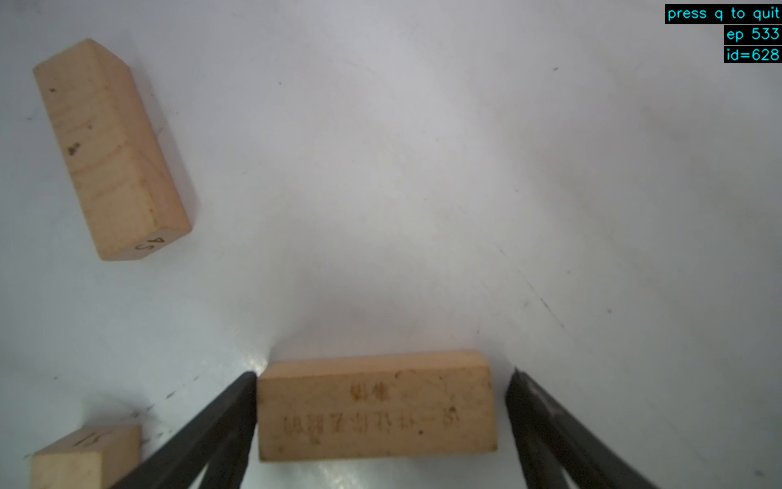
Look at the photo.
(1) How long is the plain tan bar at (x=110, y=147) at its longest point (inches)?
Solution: approx. 3.0 inches
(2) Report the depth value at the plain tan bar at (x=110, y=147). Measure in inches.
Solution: approx. 3.8 inches
